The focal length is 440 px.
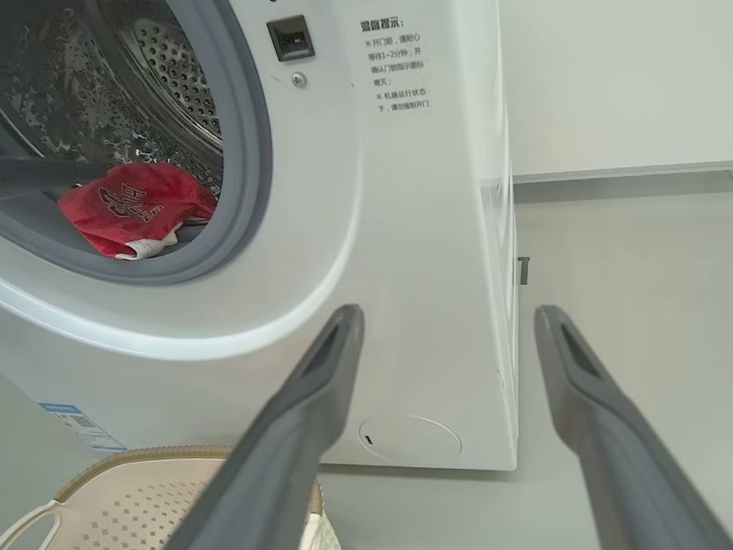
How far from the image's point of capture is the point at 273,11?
0.759 feet

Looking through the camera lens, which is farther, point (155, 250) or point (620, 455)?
point (155, 250)

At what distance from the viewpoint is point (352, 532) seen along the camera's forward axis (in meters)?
0.46

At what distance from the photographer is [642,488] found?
56mm

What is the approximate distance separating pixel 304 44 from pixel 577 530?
0.46 metres

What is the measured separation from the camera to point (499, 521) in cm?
42.3

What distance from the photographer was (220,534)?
0.190 feet

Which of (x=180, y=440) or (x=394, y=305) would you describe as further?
(x=180, y=440)

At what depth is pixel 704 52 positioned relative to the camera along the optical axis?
24.01 inches

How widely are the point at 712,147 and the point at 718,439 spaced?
1.795 ft

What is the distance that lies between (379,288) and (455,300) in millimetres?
54

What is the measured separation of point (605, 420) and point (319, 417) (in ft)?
0.16

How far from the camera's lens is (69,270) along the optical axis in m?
0.41

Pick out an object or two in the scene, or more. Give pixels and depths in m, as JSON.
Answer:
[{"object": "washing machine", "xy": [415, 226], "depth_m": 0.271}]

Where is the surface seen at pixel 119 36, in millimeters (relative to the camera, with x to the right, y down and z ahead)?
(-318, -310, 607)

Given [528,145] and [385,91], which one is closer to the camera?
[385,91]

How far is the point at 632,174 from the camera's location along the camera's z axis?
776 mm

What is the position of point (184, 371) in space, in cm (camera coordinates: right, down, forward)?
(-16.7, 9.0, 43.5)
